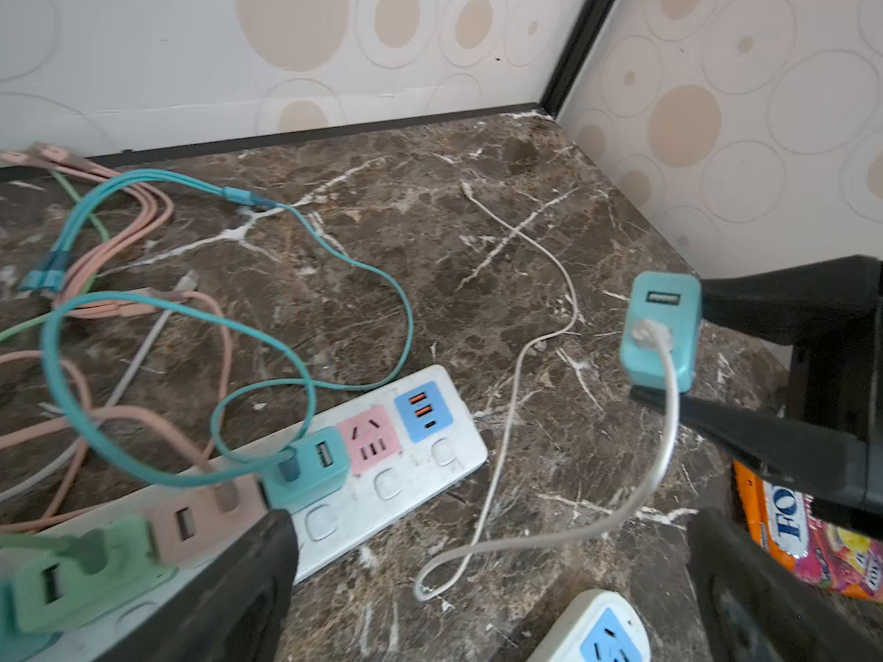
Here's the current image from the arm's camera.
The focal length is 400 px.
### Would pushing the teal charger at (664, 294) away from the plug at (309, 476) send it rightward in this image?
yes

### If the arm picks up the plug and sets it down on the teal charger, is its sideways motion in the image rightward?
yes

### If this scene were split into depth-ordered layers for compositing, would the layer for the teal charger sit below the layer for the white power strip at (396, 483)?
no

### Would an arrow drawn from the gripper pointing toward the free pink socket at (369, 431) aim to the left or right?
left

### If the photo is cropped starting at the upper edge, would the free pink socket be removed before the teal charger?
no

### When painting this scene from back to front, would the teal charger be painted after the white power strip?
yes

